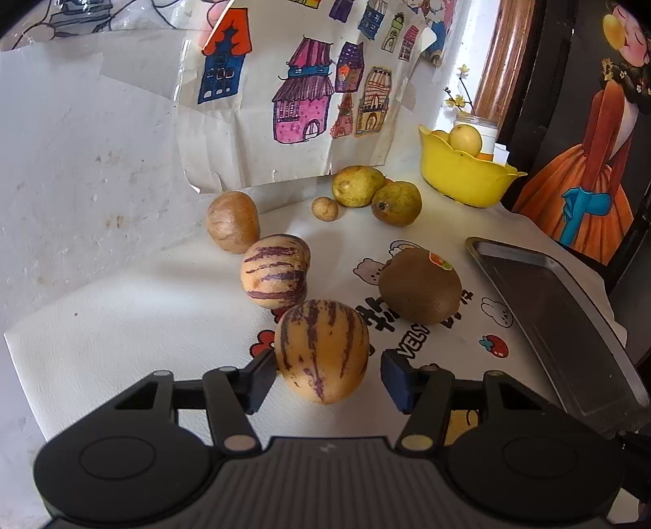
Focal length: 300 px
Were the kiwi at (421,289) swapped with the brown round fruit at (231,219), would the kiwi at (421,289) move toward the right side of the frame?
no

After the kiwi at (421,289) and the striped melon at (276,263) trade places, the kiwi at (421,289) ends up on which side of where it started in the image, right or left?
left

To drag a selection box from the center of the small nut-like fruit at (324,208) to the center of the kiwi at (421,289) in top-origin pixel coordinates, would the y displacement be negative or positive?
positive

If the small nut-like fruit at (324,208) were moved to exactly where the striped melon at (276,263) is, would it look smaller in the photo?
no

